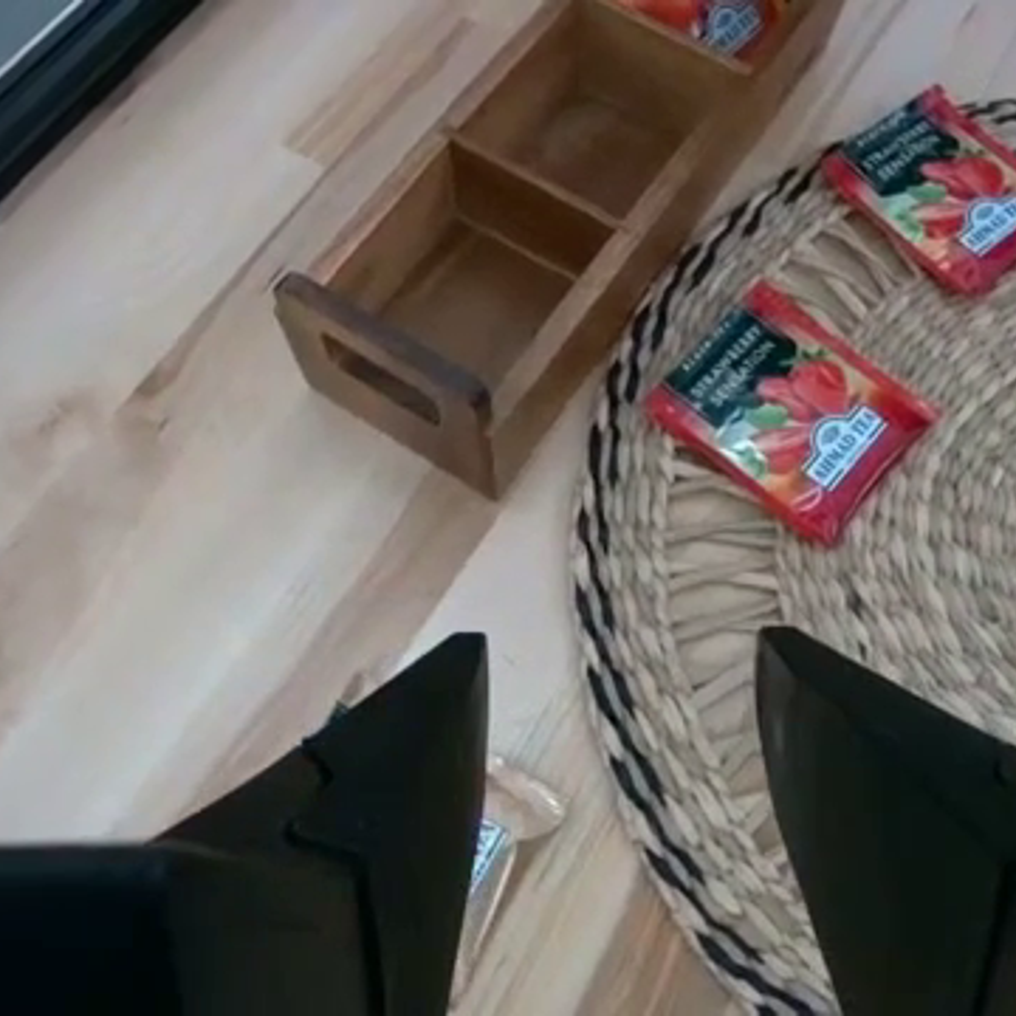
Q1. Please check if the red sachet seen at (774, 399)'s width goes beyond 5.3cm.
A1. Yes

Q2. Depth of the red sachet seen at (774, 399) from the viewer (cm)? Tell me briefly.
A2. About 30.6cm.

